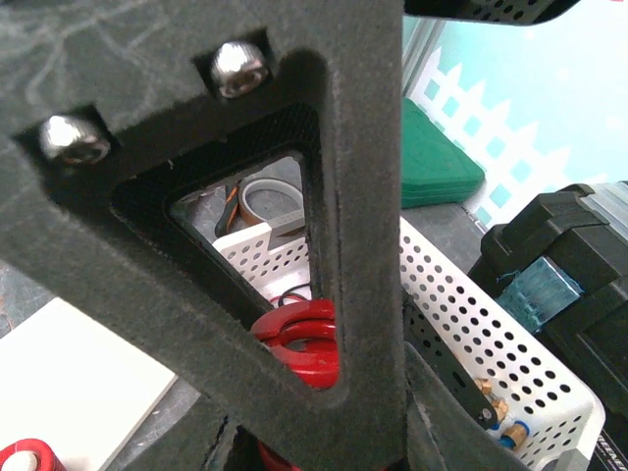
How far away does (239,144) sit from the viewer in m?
0.098

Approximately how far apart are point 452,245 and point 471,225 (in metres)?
0.077

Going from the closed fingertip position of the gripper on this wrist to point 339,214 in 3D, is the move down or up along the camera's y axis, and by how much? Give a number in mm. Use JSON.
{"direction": "up", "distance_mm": 36}

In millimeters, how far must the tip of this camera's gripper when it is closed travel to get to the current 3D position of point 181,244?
45

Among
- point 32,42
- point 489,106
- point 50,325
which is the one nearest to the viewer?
point 32,42

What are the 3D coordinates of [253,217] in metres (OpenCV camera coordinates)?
(-0.064, -0.021, 0.452)

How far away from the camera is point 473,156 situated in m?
0.646

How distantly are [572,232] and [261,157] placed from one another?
13.02 inches

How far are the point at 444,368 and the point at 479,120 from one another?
17.36 inches

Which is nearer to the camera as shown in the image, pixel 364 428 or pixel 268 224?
pixel 364 428

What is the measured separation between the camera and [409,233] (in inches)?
16.08

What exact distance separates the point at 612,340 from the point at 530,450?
0.116 meters

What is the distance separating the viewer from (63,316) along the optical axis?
0.310 m

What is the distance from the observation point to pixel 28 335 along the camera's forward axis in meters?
0.293

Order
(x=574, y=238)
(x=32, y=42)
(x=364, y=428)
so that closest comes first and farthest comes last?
1. (x=32, y=42)
2. (x=364, y=428)
3. (x=574, y=238)

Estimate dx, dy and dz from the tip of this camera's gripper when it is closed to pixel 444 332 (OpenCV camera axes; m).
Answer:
(0.145, 0.070, 0.314)

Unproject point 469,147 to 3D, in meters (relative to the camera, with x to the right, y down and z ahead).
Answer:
(0.274, -0.149, 0.652)

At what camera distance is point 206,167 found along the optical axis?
0.322 ft

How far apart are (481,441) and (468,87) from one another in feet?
2.270

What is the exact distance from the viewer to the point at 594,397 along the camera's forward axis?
0.317m

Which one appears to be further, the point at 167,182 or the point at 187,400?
the point at 187,400

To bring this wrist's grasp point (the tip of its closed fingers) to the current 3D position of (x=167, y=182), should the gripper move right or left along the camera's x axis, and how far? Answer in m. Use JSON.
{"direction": "left", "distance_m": 0.036}

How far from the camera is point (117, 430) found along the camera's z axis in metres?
0.268

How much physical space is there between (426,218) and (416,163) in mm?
83

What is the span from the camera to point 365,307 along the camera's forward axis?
0.182 feet

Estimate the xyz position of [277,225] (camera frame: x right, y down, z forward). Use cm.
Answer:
(-2.8, -0.9, 35.1)

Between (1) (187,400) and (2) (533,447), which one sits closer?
(1) (187,400)
